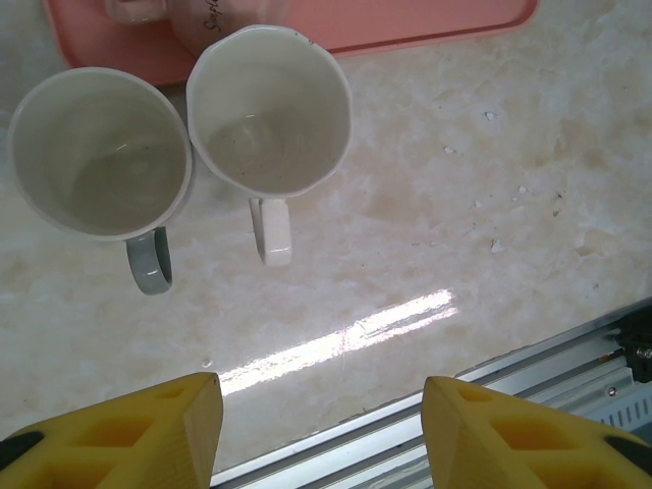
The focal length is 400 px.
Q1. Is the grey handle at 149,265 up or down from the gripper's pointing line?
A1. down

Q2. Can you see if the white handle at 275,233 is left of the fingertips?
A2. yes

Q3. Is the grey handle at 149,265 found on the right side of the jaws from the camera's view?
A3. no

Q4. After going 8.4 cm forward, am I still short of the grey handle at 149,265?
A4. yes

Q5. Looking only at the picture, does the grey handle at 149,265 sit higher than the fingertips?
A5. yes

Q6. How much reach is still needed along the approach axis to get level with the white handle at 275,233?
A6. 12.3 cm

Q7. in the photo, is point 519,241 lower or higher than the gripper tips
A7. higher

